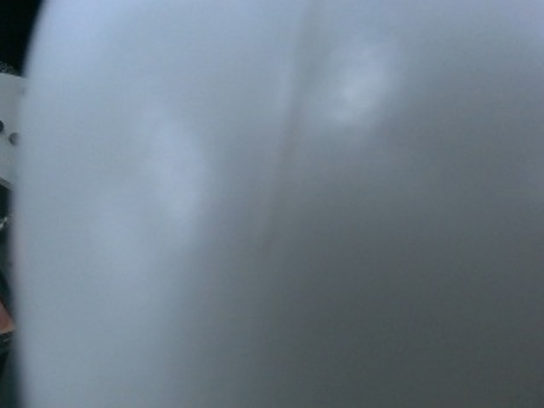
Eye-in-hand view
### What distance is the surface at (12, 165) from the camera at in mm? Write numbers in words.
One hundred sixteen millimetres.

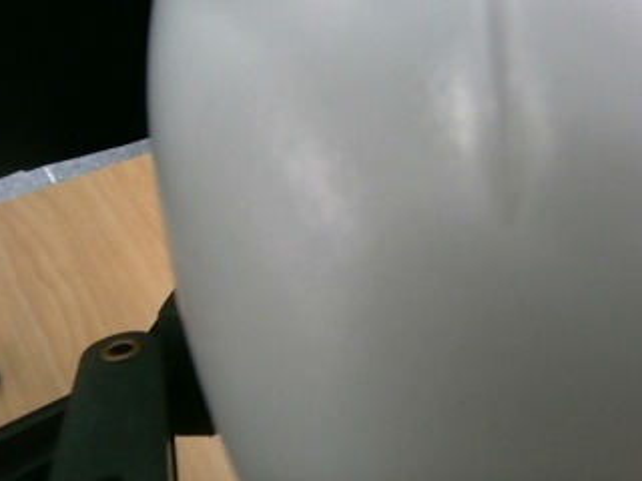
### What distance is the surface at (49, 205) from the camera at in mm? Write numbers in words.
Four hundred fifty-two millimetres.

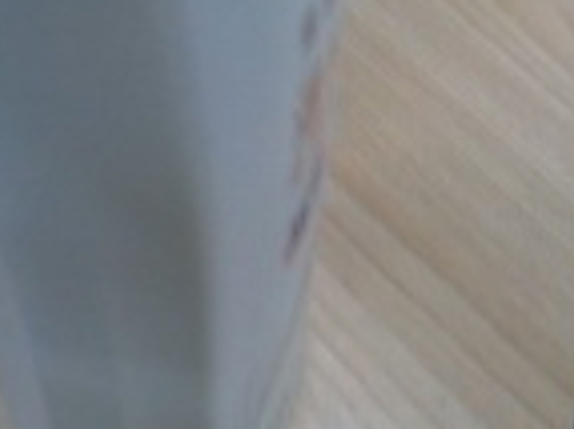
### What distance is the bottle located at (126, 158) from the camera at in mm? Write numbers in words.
Ninety-six millimetres.

